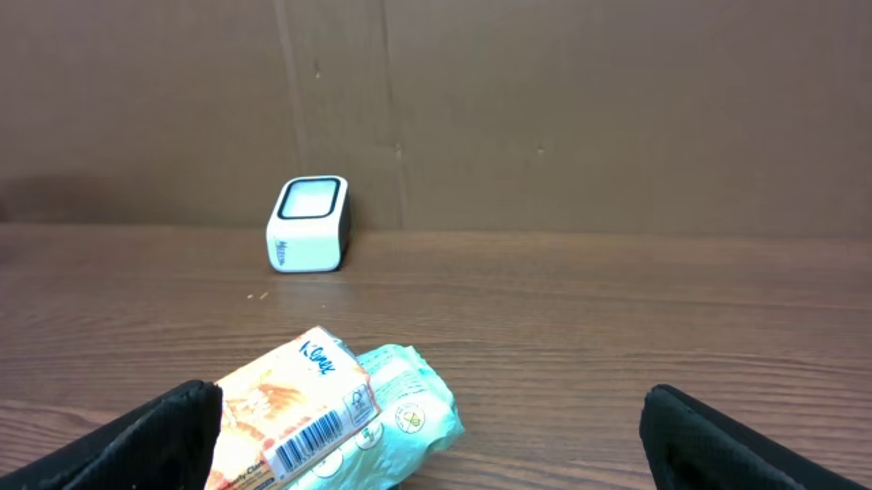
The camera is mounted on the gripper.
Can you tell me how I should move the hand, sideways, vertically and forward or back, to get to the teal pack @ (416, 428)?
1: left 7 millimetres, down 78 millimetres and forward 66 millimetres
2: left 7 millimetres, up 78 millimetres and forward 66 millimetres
1

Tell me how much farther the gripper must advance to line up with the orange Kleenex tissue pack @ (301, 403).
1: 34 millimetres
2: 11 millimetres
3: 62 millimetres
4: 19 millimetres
3

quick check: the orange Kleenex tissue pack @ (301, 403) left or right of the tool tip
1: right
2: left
2

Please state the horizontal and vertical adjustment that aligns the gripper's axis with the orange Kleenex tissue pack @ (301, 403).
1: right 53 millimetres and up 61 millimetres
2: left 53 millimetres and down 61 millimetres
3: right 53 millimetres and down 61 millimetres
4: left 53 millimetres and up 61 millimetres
2

